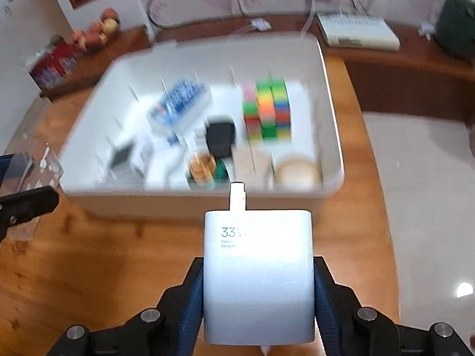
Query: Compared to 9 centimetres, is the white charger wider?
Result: no
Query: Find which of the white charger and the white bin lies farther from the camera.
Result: the white bin
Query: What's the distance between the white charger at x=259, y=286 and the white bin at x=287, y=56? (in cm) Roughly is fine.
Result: 33 centimetres
